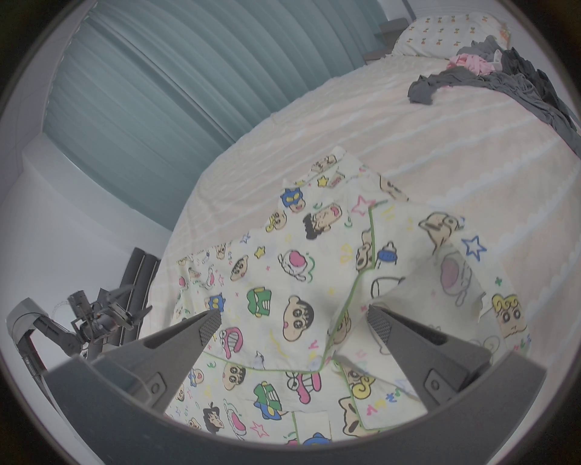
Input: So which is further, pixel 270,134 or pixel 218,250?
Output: pixel 270,134
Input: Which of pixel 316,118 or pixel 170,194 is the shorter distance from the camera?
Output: pixel 316,118
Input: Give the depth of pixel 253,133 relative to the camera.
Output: 0.856 meters
